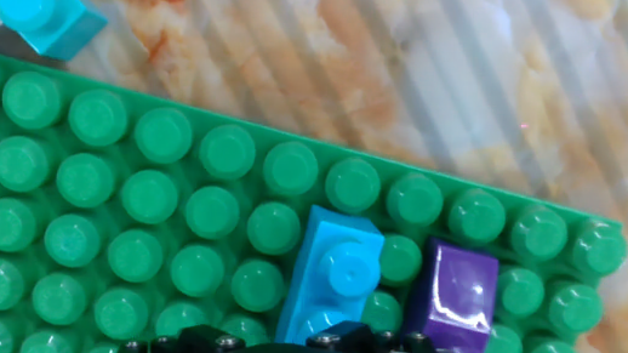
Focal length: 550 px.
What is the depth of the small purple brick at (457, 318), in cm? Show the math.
Real size ≈ 4.1 cm
Edge pixels: (404, 313), (491, 322)
Apparent size = √((491 - 404)² + (322 - 313)²) = 87 px
Distance = focal length · real size / apparent size = 550 · 4.1 / 87 = 25.9 cm
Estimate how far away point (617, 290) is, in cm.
32.2
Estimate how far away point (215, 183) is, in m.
0.275
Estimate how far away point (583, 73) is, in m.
0.302
